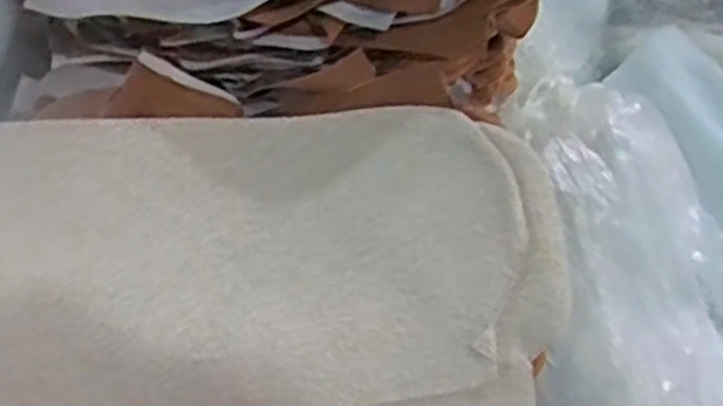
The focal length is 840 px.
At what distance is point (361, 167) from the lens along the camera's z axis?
697 mm

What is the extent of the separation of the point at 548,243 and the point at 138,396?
319mm

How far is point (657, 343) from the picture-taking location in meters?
0.777

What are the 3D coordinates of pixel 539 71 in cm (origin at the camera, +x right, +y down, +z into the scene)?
(21.5, -15.8, 100.9)

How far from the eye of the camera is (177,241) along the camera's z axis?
2.168 ft

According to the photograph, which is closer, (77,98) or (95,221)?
(95,221)

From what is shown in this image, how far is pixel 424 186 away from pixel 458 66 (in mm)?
150

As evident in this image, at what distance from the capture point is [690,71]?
120.9 cm

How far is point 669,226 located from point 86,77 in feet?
1.906

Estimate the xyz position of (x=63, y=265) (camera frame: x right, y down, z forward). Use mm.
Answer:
(-217, 46, 634)

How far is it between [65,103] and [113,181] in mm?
95

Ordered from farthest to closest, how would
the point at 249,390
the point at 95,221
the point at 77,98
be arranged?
the point at 77,98
the point at 95,221
the point at 249,390

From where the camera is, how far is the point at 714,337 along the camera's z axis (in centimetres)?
86.7

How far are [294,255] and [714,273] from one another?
1.700 feet

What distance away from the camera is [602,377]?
76.0cm

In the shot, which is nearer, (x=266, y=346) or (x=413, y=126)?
(x=266, y=346)

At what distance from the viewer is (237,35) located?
2.345 ft

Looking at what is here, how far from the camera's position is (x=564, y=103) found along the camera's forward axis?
0.945 metres

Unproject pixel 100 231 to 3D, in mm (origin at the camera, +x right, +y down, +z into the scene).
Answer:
(-197, 22, 654)

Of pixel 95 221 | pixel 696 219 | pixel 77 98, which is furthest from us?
pixel 696 219

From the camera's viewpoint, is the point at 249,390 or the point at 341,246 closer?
the point at 249,390

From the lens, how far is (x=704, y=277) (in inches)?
34.71

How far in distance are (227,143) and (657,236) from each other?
17.11 inches
